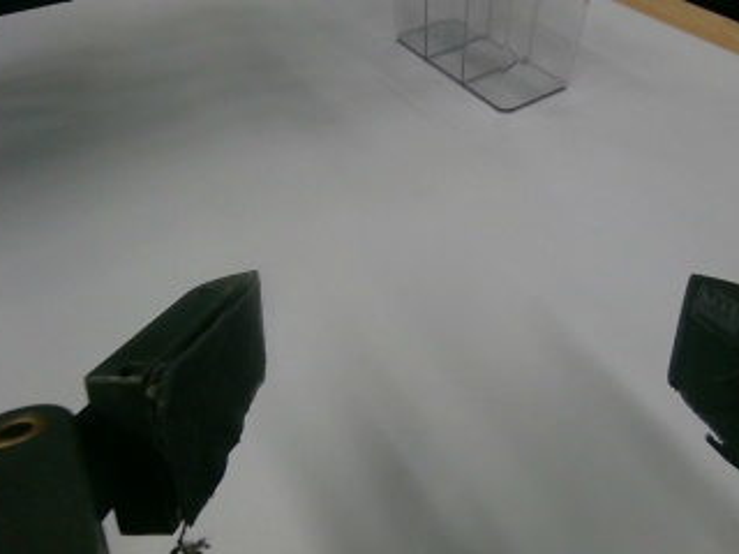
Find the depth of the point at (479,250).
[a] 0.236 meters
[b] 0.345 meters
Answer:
[a] 0.236 meters
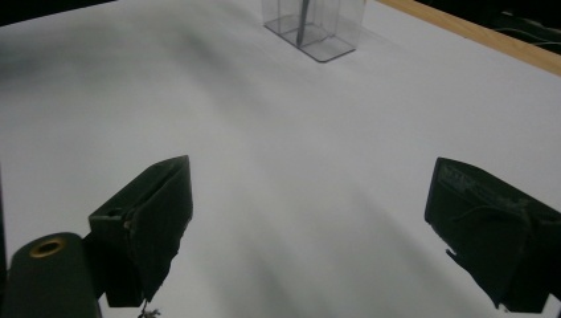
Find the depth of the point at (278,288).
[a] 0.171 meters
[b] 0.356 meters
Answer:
[a] 0.171 meters
